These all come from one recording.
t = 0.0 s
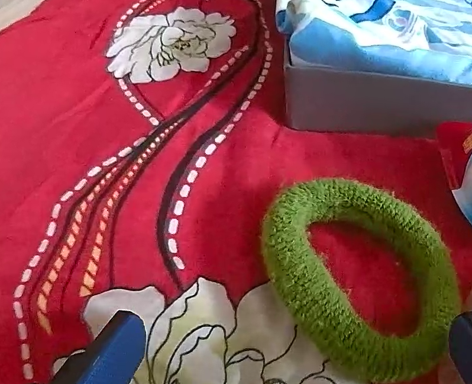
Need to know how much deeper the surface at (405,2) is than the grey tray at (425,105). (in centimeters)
11.2
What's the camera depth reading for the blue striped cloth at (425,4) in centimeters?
27.1
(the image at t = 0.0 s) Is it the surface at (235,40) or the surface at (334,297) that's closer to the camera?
surface at (334,297)
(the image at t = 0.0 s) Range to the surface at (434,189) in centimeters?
15.3
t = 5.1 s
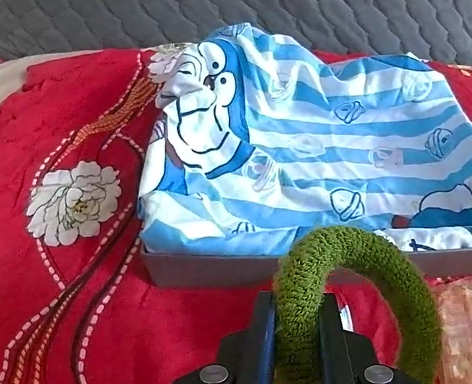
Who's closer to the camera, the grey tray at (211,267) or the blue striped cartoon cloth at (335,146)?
grey tray
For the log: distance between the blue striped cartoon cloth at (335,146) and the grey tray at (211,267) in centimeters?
19.3
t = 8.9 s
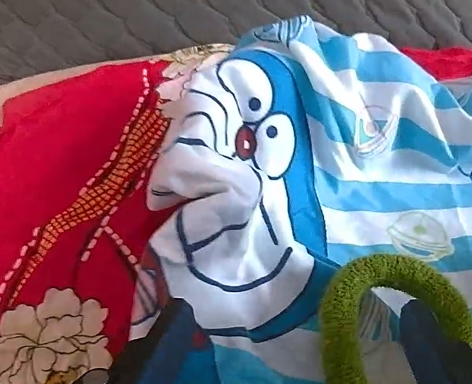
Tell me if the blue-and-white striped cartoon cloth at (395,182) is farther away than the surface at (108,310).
yep
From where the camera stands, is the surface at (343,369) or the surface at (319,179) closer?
surface at (343,369)
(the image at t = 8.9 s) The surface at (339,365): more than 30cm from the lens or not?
nope
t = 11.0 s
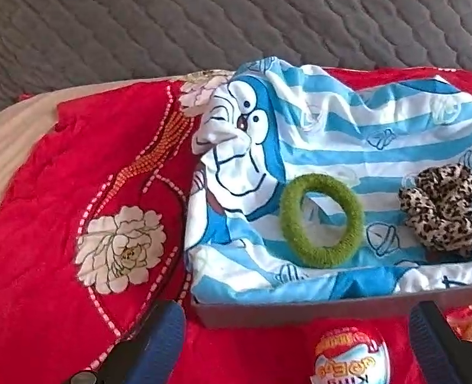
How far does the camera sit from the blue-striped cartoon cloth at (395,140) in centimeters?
37.3
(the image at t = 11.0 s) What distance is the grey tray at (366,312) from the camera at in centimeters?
24.0
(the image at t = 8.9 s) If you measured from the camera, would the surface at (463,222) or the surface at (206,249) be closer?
surface at (206,249)
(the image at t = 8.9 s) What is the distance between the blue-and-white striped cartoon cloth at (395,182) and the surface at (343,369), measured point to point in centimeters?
12.9
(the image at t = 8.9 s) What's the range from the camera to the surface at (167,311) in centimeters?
10.5
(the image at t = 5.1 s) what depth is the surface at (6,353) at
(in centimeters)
19.4
